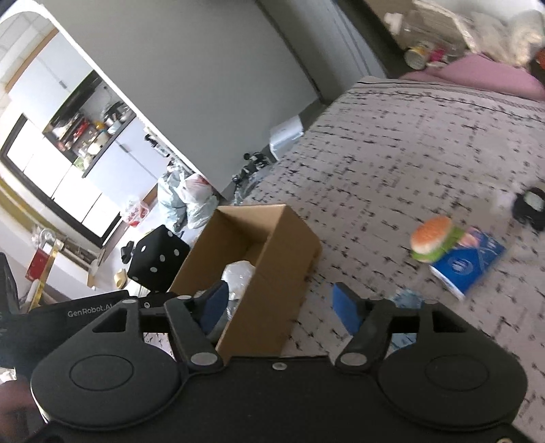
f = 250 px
Input: Determine whether point [379, 200] or point [432, 203] is closer to the camera.
Output: Pretty sure it's point [432, 203].
Input: Camera-to-point [186, 74] range?
Output: It's 1073 mm away.
Input: How far into the scene is point [155, 338], counting from the camera?
Output: Roughly 422 mm from the viewpoint.
Input: Estimate how far from the lens point [186, 133] is.
Output: Roughly 1208 mm.
Input: I want to know how far point [117, 230] is from the camera.
Output: Maybe 2543 mm.
